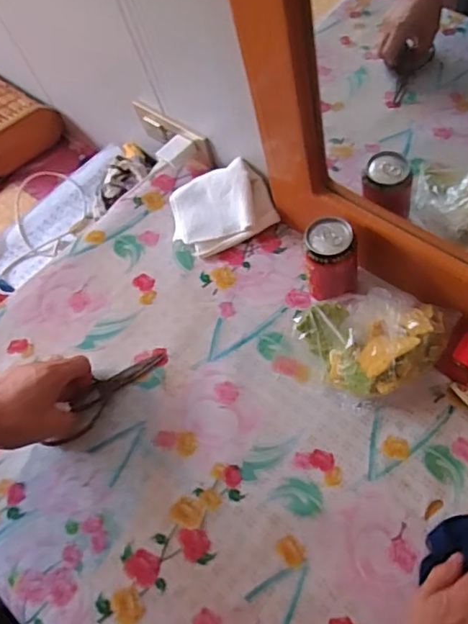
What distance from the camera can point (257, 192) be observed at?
74.2cm

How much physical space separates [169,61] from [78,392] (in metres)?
0.439

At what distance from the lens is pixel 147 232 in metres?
0.798

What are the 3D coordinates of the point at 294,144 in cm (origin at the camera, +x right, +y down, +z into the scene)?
(9.5, -25.5, 79.4)

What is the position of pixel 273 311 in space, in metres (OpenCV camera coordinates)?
(0.054, -0.004, 0.693)

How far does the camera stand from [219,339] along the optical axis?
695mm

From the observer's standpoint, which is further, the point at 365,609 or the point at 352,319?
the point at 352,319

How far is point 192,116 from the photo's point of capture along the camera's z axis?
77.0cm

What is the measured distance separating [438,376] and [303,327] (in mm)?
161

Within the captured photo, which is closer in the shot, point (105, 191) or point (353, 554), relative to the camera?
point (353, 554)

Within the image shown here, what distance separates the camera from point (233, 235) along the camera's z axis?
74.4 cm

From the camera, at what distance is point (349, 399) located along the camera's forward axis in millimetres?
619

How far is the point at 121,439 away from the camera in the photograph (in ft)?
2.158

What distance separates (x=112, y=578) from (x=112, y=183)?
0.575m

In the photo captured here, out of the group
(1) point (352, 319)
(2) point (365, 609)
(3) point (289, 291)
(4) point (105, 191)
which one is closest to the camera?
(2) point (365, 609)

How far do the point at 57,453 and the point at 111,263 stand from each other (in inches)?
10.00

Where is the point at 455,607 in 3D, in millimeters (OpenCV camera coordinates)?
(190, 248, 460)

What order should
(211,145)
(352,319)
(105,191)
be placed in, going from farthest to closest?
(105,191), (211,145), (352,319)

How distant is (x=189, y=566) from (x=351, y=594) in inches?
6.37

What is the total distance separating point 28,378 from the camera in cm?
62.4

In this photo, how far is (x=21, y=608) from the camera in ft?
2.002

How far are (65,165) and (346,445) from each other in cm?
88.7
